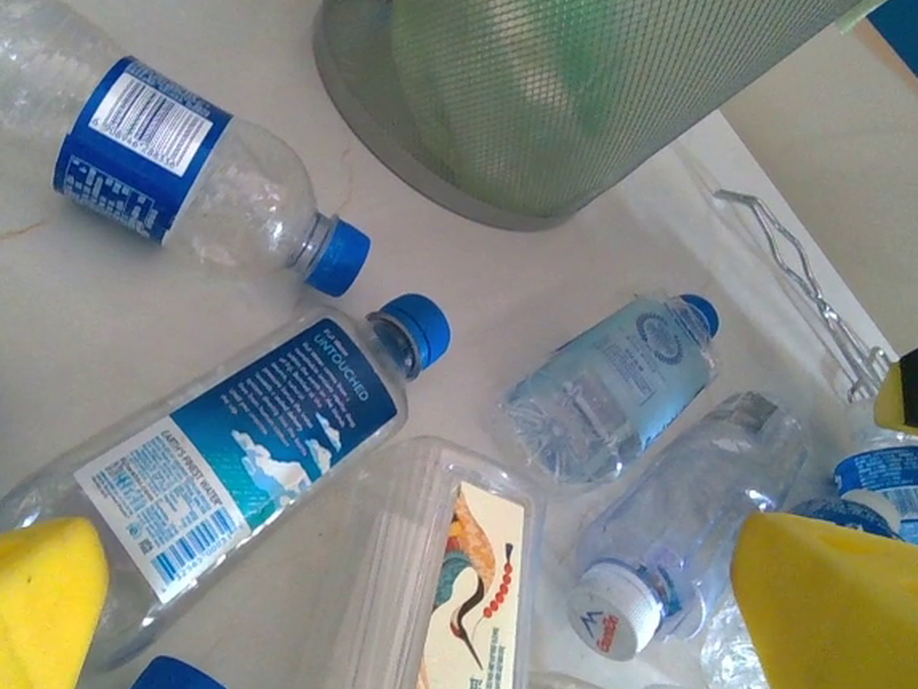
For the white cap near (614, 608) versus the blue-labelled bottle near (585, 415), the bigger one in real life is the blue-labelled bottle.
In this picture, the blue-labelled bottle is positioned, with respect to the dark blue label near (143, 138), to the right.
Measured against the white cap near (614, 608), the dark blue label falls to the left in the image.
For the white cap near (614, 608) versus the dark blue label in the camera frame, the vertical direction is down.
The way the dark blue label must go, vertically in the frame, to land at the blue-labelled bottle is down.
